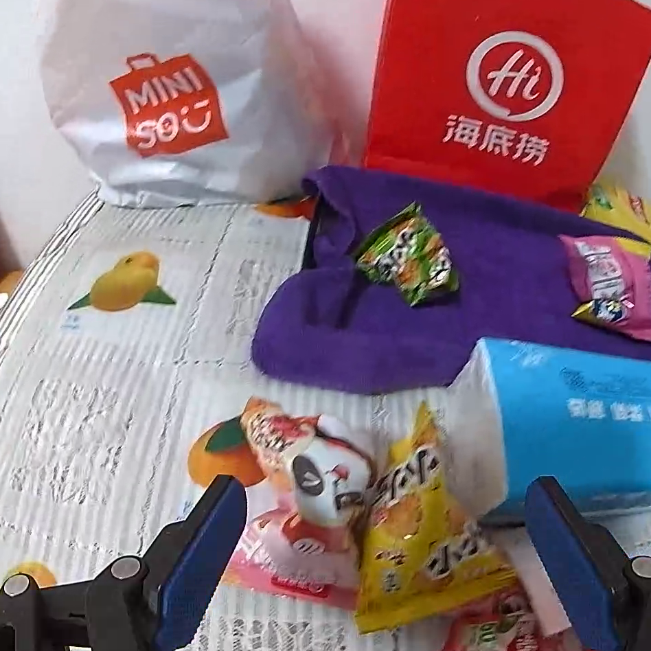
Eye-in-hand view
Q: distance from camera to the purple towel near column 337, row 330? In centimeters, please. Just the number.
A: 22.4
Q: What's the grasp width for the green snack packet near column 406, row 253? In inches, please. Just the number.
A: 2.0
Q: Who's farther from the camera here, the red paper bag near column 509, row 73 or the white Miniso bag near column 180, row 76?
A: red paper bag
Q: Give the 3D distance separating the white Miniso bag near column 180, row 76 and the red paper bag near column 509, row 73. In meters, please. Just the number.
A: 0.261
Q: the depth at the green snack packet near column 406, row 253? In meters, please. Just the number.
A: 0.269
